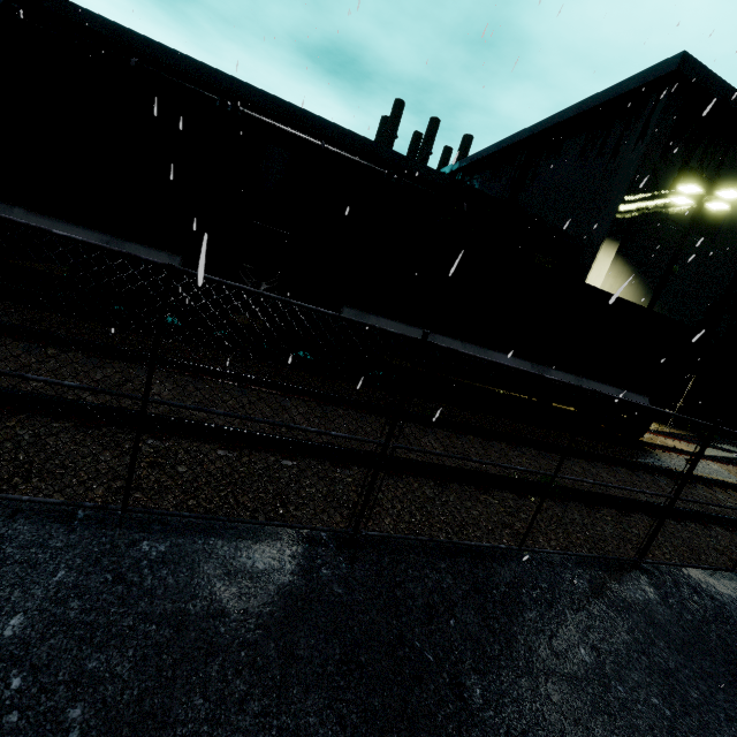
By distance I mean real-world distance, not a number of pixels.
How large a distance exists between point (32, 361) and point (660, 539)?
962 cm

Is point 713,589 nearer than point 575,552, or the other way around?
point 575,552

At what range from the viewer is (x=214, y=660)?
2.34 m

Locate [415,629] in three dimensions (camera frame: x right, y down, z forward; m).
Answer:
(0.41, 2.31, 3.27)

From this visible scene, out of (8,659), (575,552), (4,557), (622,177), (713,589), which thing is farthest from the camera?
(622,177)

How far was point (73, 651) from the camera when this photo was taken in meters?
2.14

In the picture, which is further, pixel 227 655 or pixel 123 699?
pixel 227 655

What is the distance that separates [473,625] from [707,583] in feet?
14.1

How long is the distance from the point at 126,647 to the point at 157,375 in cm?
420

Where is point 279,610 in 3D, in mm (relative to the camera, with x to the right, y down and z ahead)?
(-674, 1831, 2783)

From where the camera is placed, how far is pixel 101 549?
2801 millimetres

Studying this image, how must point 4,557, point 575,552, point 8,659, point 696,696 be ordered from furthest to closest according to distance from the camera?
1. point 575,552
2. point 696,696
3. point 4,557
4. point 8,659

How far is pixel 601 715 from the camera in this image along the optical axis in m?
3.15

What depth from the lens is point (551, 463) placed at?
25.3 ft

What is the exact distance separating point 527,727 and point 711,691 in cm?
252

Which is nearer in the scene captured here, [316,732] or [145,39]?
[316,732]

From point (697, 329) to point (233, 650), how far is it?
14257 mm

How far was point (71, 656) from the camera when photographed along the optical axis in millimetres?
2121

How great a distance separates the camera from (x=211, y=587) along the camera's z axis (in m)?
2.79

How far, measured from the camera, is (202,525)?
3.34 meters

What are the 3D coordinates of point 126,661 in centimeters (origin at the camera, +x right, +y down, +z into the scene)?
(-144, 174, 219)

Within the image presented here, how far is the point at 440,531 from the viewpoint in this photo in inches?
169

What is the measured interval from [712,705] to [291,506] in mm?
4584
